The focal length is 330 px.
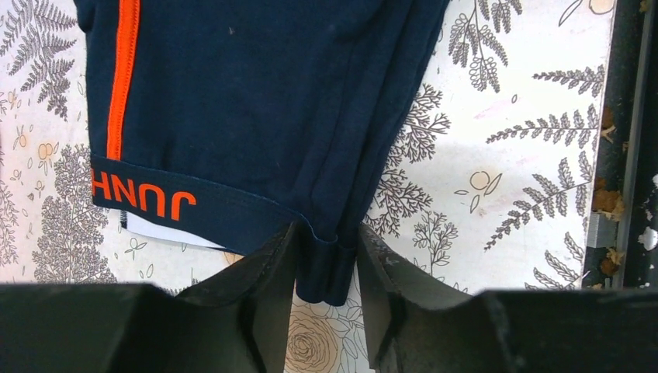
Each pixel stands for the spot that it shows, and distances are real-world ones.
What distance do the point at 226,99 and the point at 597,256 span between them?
16.8 centimetres

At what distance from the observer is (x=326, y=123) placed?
0.459ft

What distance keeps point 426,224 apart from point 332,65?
0.08 metres

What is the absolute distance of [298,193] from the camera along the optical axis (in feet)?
0.48

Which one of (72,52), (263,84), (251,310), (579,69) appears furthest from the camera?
(72,52)

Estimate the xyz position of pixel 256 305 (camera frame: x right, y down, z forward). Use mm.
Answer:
(-17, 26, 75)

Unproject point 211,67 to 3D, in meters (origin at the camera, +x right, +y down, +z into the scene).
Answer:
(-0.057, -0.058, 0.158)

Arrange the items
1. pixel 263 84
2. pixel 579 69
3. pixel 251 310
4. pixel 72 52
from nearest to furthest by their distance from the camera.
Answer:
pixel 251 310 < pixel 579 69 < pixel 263 84 < pixel 72 52

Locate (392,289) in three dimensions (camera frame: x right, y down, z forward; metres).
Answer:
(0.015, 0.023, 0.079)

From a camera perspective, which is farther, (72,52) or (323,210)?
(72,52)

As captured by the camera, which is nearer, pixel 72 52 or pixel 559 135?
pixel 559 135

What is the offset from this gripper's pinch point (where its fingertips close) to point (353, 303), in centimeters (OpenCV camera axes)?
(1.3, 3.5, 0.9)

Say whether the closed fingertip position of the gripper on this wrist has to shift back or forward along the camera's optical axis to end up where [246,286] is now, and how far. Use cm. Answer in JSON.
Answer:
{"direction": "back", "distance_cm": 7.0}

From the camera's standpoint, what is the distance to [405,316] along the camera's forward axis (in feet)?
0.21

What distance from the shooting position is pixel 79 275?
23.2 cm

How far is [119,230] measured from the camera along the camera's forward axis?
8.42 inches

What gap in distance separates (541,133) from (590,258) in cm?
5.2

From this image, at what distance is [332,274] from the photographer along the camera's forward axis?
0.15 m

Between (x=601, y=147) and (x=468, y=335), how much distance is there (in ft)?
0.39

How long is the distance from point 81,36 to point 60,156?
0.08 metres

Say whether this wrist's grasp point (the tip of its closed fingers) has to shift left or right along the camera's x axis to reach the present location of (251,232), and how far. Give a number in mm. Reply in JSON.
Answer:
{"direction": "left", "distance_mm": 36}

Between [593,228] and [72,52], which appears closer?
[593,228]

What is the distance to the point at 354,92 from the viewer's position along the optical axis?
13.6 cm

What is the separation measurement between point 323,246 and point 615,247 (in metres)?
0.11

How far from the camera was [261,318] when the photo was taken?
82mm

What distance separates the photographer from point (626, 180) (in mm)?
120

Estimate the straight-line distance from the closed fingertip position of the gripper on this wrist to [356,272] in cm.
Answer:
2.5
